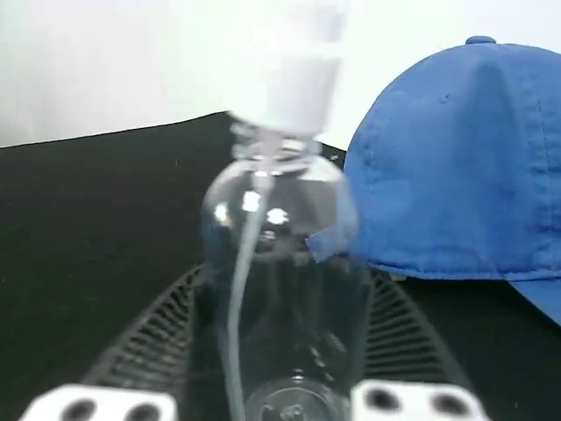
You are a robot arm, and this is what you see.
From the viewpoint of this photo, the point at x=486, y=213 is 19.3 cm away.
In the real scene, the point at x=93, y=346 and the point at x=480, y=205 are separated by 18.4 cm, point to point.
Relative to the camera, the point at x=453, y=166 sits at a depth of 19.7 cm.
In camera coordinates, the point at x=93, y=346 has a depth of 16.0 cm.
The point at x=557, y=114 has a depth from the camera of 18.0 cm.
From the viewpoint of this photo, the point at x=480, y=205 is 19.3 cm away.
The distance between the lens and the point at x=81, y=22 is 64.9 cm.
Measured in 3D, the distance from the point at x=486, y=213 to the point at x=500, y=141 is 3.5 cm.
